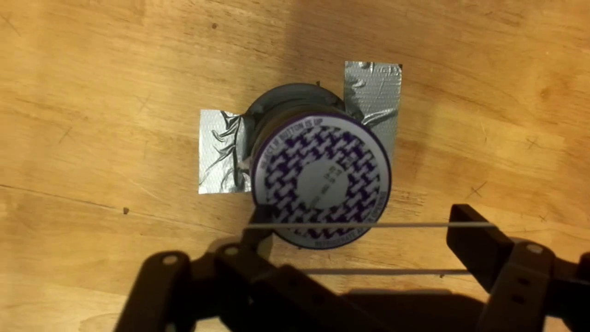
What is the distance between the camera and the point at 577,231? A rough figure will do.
The depth is 32 centimetres.
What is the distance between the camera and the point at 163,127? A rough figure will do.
The depth is 28 centimetres.
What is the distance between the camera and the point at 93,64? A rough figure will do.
The depth is 27 centimetres.
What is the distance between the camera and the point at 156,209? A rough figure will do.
The depth is 29 centimetres.
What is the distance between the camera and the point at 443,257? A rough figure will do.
The depth is 32 centimetres.
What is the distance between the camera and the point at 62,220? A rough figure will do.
The depth is 29 centimetres.
